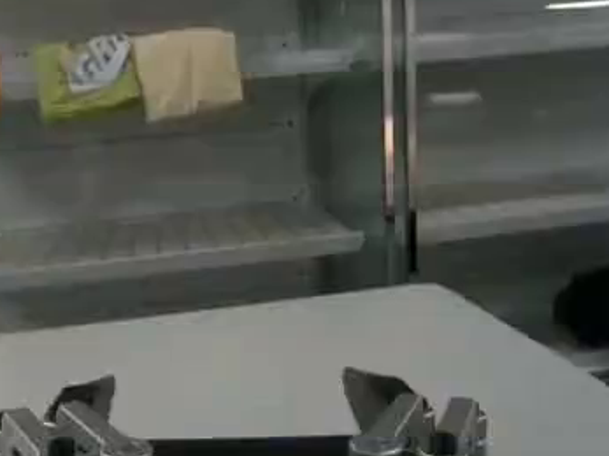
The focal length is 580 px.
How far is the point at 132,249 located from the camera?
3.891ft

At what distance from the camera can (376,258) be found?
47.40 inches

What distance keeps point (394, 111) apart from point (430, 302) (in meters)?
0.531

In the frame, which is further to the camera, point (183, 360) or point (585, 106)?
point (585, 106)

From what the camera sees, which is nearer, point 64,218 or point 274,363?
point 274,363

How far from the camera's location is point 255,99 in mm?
1499

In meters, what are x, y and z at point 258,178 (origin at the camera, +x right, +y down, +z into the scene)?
(-0.125, -0.129, 1.543)

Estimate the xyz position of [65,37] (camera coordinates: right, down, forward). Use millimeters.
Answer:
(-594, -474, 1402)

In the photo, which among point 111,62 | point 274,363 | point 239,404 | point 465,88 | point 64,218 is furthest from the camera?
point 465,88

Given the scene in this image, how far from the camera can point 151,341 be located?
0.562 metres

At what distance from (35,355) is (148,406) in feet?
0.580

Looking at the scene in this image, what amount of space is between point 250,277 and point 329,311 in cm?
93.0

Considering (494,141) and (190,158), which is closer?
(190,158)

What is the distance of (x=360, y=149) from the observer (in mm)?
1236

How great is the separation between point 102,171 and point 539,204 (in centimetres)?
105.5

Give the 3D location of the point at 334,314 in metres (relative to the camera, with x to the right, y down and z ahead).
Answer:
(0.029, 0.090, 0.609)

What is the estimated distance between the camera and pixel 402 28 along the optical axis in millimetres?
1056

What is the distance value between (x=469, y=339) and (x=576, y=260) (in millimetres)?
1337

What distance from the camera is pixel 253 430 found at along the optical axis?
397 mm

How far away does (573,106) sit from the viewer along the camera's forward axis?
1.698 metres

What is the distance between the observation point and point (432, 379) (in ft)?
1.532

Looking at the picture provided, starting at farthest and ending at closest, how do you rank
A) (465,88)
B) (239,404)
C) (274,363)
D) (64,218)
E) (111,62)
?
(465,88)
(64,218)
(111,62)
(274,363)
(239,404)

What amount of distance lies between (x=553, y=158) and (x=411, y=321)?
1291 mm
